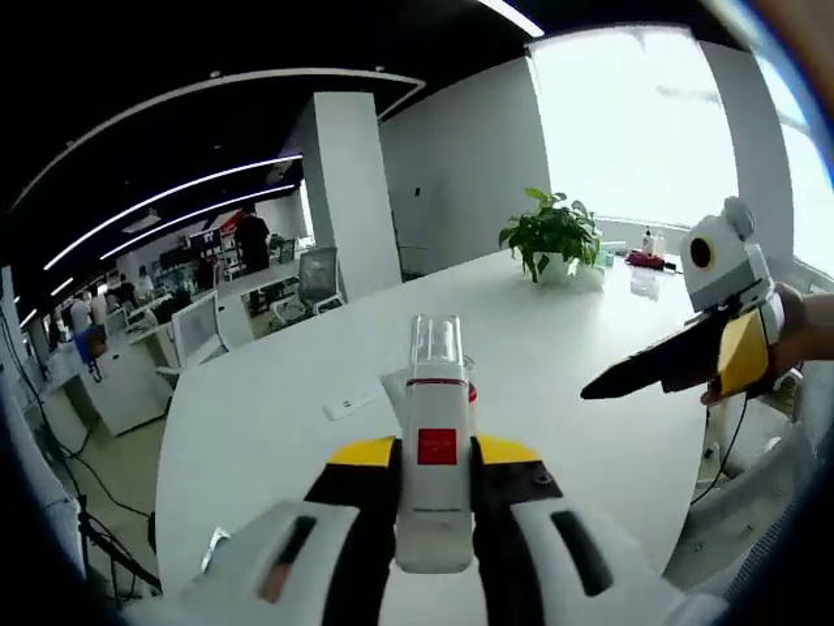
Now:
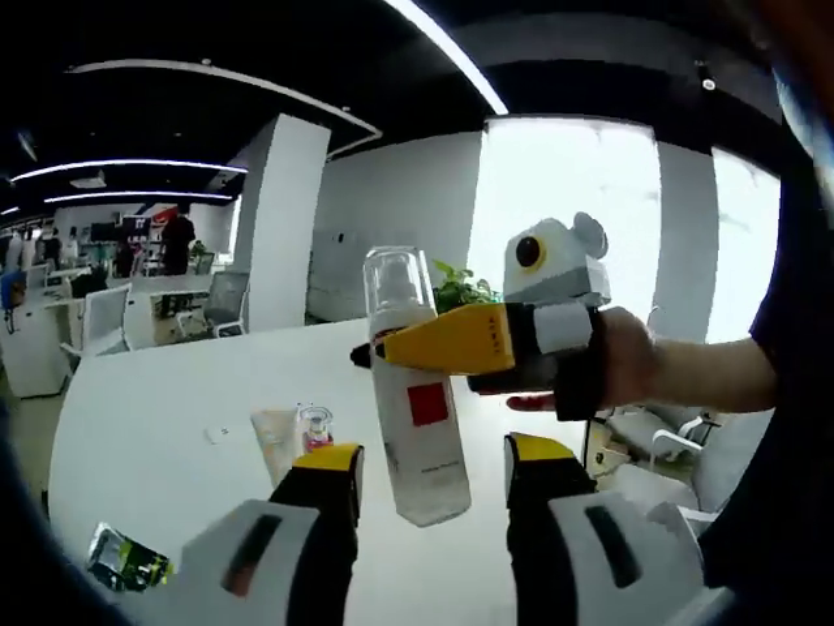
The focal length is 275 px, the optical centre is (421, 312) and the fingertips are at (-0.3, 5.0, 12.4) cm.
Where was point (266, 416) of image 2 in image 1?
[396, 377]
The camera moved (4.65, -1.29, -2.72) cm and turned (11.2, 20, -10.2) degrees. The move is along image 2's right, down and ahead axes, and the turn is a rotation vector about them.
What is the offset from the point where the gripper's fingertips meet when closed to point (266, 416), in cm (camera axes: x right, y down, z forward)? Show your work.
In image 1: (396, 377)
Lens distortion: too large to triangulate
Depth by eye ≈ 25.2 cm
Right of the camera ≈ -17.1 cm
Down from the camera ≈ 11.4 cm
From the fingertips = (right, down, depth) - fingertips = (-17.1, 11.4, 25.2) - (-0.3, 5.0, 12.4) = (-16.8, 6.4, 12.8) cm
Would the fingertips close on that exact spot? no
